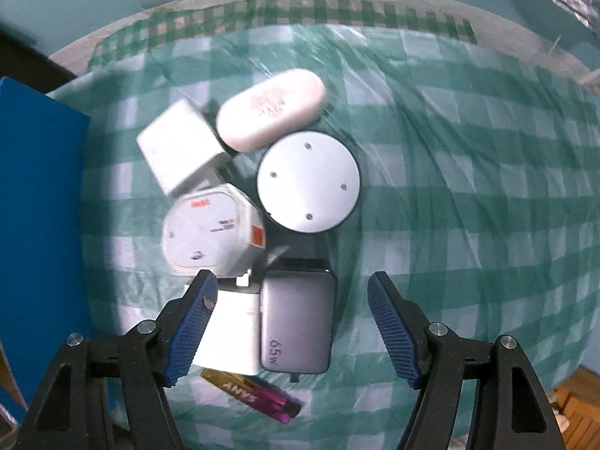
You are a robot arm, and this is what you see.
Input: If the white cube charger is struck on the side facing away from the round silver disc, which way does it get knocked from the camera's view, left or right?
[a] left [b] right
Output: [b] right
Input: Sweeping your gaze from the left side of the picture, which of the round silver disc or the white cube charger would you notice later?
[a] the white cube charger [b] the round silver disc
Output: [b] the round silver disc
